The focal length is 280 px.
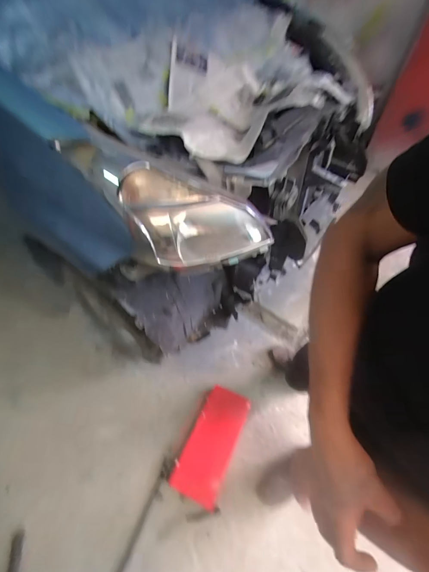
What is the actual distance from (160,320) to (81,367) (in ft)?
2.628

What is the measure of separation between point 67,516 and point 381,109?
266.2cm

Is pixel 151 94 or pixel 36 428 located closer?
pixel 151 94

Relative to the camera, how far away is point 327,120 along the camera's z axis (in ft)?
2.888

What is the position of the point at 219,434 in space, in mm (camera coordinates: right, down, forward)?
(22, 620, 1158)

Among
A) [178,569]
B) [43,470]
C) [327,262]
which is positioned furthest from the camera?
[43,470]

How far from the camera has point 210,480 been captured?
107.7 cm

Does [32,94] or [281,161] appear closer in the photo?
[32,94]

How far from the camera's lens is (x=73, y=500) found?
3.417 feet

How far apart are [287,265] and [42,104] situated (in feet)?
2.708

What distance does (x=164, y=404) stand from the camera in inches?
47.77

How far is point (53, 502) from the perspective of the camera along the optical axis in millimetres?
1033

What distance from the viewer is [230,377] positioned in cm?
133.7

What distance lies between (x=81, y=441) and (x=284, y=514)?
85.8 centimetres

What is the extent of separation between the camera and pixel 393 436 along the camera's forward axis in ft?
1.352

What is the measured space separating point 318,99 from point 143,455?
142.6 cm

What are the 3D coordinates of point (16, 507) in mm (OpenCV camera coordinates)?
(-727, 814, 1017)

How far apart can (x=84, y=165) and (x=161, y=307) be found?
0.454 metres

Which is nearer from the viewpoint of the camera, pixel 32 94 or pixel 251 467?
pixel 32 94

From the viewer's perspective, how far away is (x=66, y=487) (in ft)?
3.499

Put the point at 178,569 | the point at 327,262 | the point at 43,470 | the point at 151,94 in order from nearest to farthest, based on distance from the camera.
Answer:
the point at 327,262 → the point at 151,94 → the point at 178,569 → the point at 43,470

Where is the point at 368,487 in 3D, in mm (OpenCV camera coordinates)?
(164, 215, 295)

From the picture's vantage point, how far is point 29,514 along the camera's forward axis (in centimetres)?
100.3
